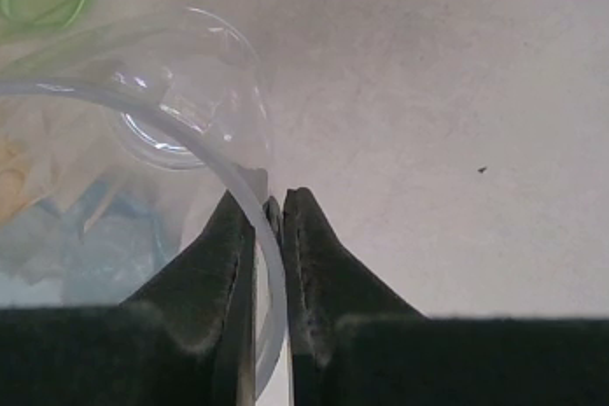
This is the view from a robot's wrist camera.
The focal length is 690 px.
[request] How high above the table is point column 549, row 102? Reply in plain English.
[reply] It's 0.0 cm up.
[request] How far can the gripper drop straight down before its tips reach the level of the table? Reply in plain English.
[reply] The tips are 13.0 cm up.
